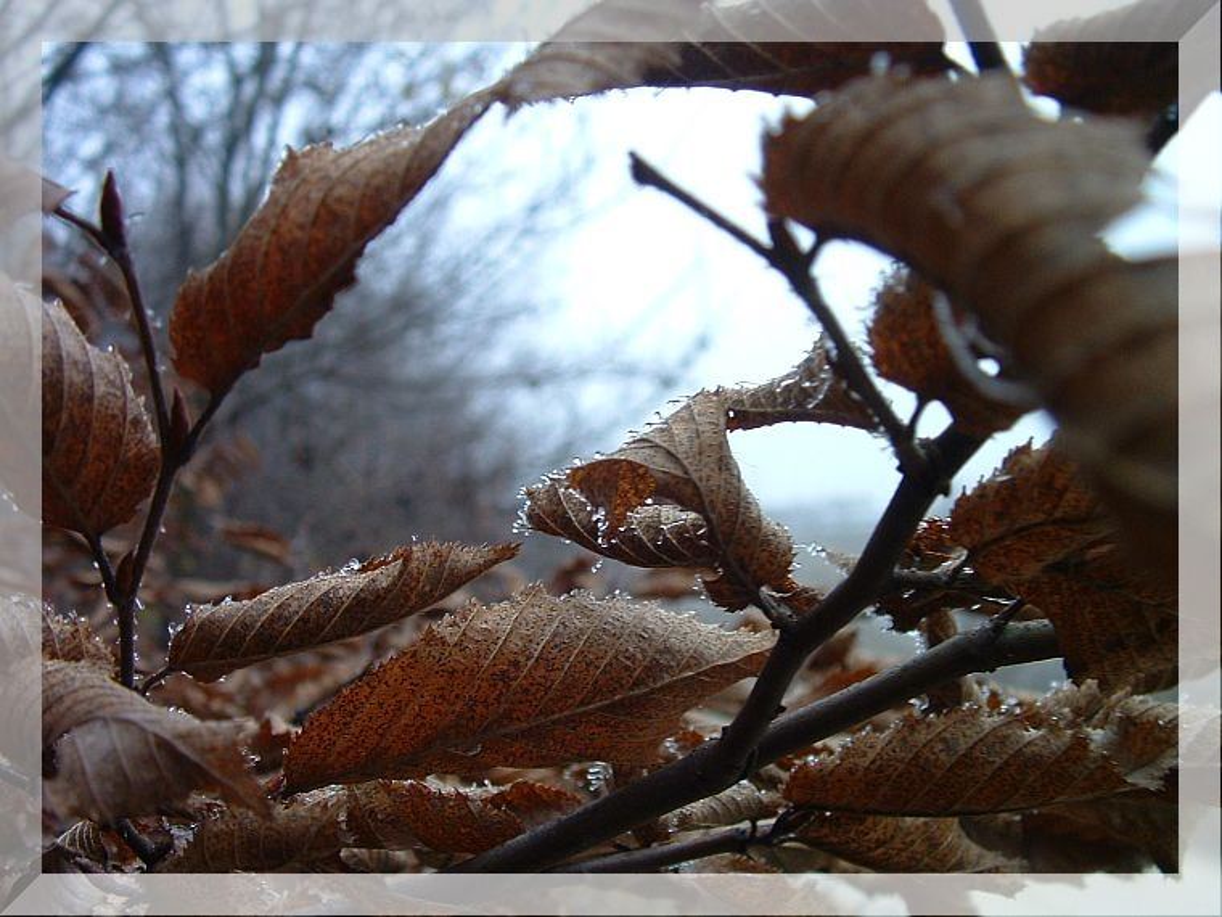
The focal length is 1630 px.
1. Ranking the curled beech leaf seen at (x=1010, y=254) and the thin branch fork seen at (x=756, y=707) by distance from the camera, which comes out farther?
thin branch fork
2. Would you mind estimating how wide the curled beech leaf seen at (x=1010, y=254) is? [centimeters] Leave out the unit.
2.8
